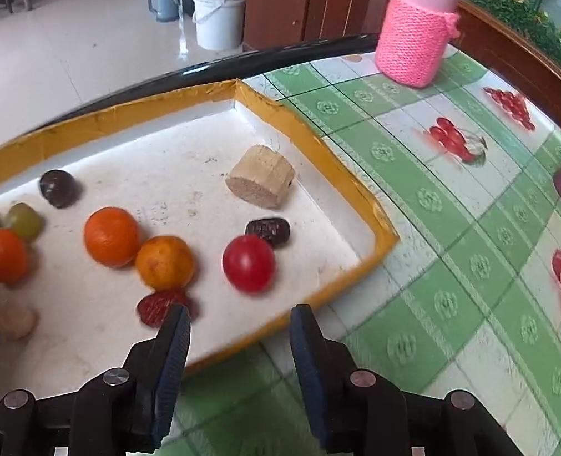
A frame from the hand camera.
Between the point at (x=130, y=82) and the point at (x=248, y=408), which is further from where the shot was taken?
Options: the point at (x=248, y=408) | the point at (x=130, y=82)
the point at (x=130, y=82)
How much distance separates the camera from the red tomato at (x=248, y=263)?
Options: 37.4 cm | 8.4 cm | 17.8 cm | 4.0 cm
17.8 cm
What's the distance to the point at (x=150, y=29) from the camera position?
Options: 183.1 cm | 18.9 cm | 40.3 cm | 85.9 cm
183.1 cm
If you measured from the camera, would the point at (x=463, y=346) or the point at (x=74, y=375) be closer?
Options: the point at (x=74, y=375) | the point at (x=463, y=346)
the point at (x=74, y=375)
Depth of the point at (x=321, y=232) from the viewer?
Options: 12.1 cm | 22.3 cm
22.3 cm
